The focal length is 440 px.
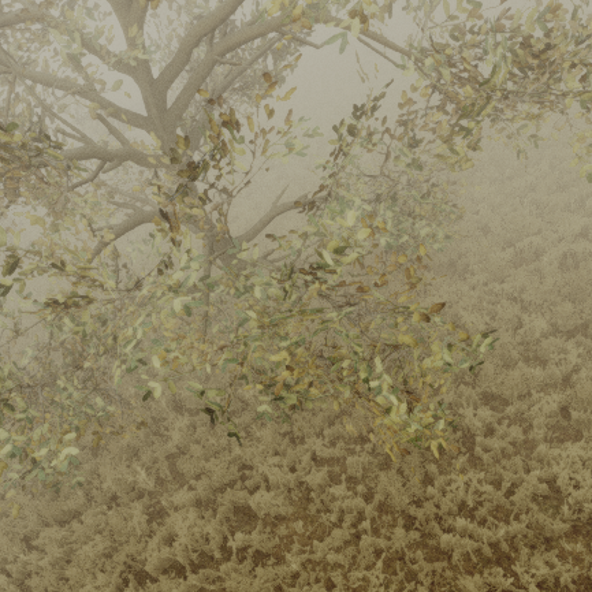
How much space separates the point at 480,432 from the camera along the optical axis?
22.5ft

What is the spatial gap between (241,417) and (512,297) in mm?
6056

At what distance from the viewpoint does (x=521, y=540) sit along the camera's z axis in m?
5.59

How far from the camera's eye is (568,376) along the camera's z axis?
746cm

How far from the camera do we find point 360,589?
5593 mm

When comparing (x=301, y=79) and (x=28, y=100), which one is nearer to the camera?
(x=28, y=100)

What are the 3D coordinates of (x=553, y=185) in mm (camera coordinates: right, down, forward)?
(6507, -2696, 11538)

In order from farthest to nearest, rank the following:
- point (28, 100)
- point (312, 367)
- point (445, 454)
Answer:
point (28, 100) → point (445, 454) → point (312, 367)

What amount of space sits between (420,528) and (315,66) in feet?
98.8

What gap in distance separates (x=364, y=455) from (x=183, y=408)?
4.22 metres

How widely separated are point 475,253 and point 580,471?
18.1ft

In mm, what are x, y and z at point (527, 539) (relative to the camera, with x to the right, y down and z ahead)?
(3156, 3337, 5583)

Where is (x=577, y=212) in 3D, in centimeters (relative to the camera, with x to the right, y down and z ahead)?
(682, -192, 1095)

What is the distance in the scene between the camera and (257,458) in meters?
7.45

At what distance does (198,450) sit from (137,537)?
66.9 inches

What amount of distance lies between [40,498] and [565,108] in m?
10.3

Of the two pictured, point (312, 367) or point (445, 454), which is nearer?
point (312, 367)

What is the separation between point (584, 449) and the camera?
20.1 feet

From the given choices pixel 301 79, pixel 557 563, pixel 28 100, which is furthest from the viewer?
pixel 301 79

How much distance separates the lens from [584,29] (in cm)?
476

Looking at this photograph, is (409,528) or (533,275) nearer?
(409,528)

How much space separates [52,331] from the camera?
19.0 ft
